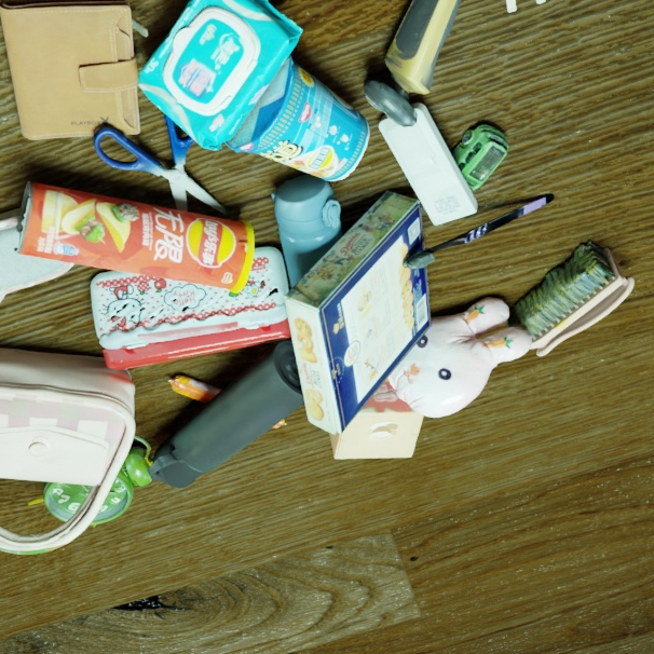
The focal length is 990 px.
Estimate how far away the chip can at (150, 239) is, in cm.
93.5
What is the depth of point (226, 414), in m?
1.06
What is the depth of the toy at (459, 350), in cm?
109.5
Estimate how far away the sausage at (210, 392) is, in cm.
115.5
